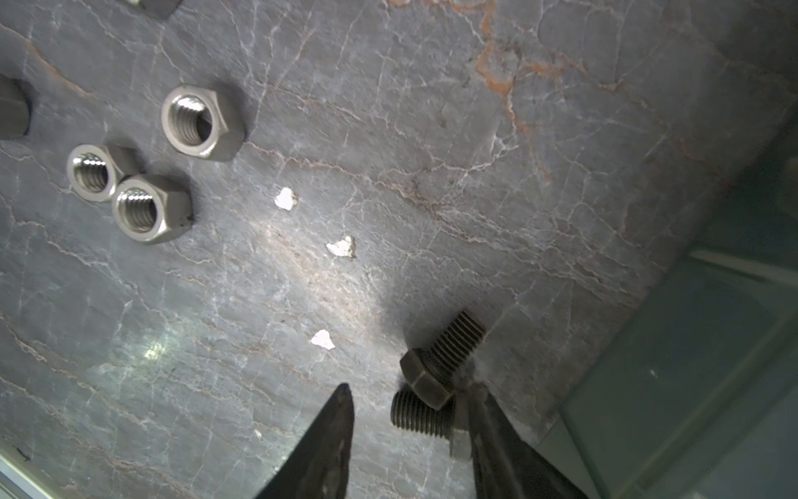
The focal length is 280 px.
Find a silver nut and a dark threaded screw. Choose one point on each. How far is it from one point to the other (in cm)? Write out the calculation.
Silver nut: pixel (200, 118), depth ≈ 11.4 cm
Dark threaded screw: pixel (414, 416), depth ≈ 11.2 cm
Gap in the image plane ≈ 14.1 cm
Depth gap = 11.4 − 11.2 = 0.2 cm
Straight-line distance = √(gap in the image plane² + depth gap²) = √(14.1² + 0.2²) = 14.1 cm
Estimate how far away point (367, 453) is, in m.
0.134
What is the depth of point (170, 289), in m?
0.129
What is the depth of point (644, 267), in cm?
10.9
